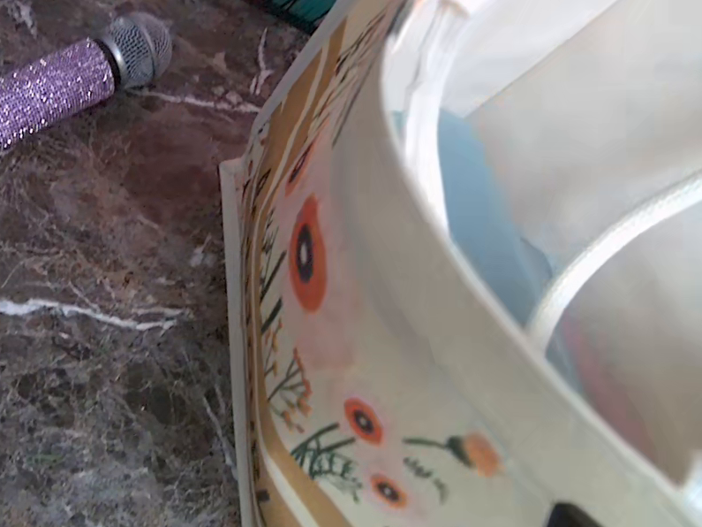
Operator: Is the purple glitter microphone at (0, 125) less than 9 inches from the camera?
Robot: No.
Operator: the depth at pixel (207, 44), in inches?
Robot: About 18.7 inches.
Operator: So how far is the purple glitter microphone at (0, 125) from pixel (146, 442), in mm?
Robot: I get 206 millimetres.
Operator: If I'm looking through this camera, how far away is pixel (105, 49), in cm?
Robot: Estimated at 37.9 centimetres.
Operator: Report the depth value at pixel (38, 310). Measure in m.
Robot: 0.345 metres.
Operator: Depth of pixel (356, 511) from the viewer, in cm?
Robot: The depth is 20.1 centimetres.
